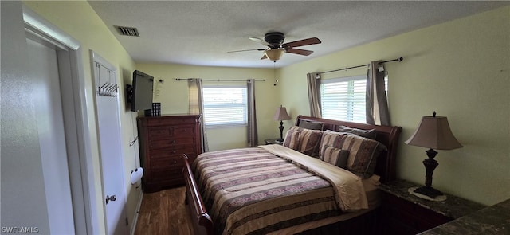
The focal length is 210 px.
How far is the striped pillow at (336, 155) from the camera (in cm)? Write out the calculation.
Edges: (320, 154), (347, 160)
Actual span: about 33.9 cm
Span in pixels = sqrt((347 - 320)^2 + (160 - 154)^2) = 28 px
Depth = focal length * actual span / span in pixels = 210 * 33.9 / 28 = 254.2 cm
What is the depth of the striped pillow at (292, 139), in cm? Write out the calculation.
Edges: (292, 129), (289, 148)
Actual span: about 30.6 cm
Span in pixels = sqrt((292 - 289)^2 + (148 - 129)^2) = 19 px
Depth = focal length * actual span / span in pixels = 210 * 30.6 / 19 = 338.2 cm
